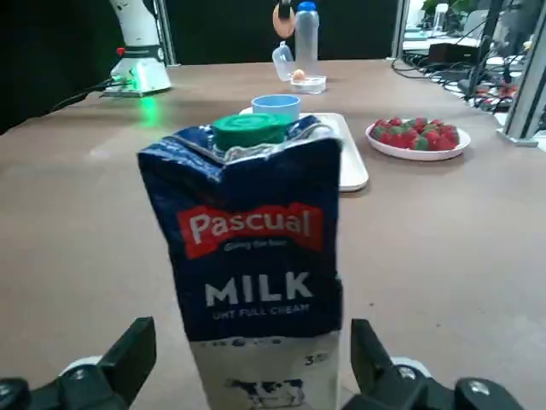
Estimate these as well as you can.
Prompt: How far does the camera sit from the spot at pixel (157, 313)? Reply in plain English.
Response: 30.1 cm from the camera.

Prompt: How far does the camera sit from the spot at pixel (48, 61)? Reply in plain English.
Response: 93.6 cm from the camera.

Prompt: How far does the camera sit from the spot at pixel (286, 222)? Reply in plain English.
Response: 11.5 cm from the camera.

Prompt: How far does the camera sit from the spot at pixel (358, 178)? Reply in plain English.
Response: 49.4 cm from the camera.

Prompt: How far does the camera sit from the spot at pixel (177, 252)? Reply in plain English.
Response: 12.2 cm from the camera.

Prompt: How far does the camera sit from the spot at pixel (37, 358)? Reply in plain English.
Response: 26.5 cm from the camera.

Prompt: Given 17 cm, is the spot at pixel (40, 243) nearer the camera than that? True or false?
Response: false

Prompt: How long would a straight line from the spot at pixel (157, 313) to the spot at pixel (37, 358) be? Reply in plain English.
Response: The distance is about 9.5 cm.

